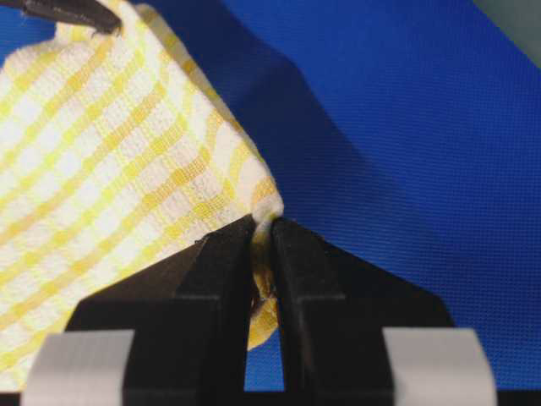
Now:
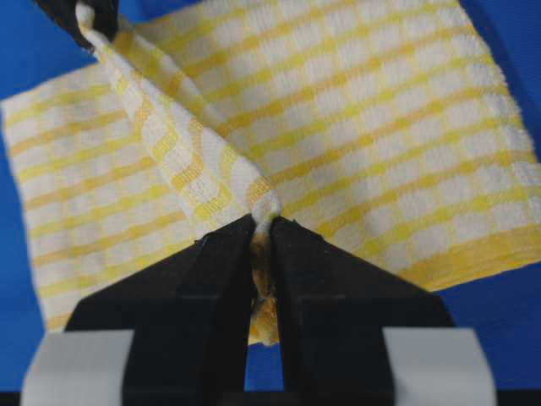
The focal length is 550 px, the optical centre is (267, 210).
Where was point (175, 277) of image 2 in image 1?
on the gripper
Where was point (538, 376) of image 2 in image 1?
out of view
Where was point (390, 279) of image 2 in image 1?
on the gripper
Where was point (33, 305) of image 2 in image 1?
out of view
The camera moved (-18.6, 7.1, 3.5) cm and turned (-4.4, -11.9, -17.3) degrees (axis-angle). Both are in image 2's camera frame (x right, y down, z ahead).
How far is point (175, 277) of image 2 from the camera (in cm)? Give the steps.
Same point in image 1: it moves with the camera, so can't triangulate
Estimated depth ≈ 9.7 cm
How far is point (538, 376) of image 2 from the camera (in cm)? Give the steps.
Same point in image 1: out of view, so can't triangulate
Estimated depth ≈ 18.4 cm
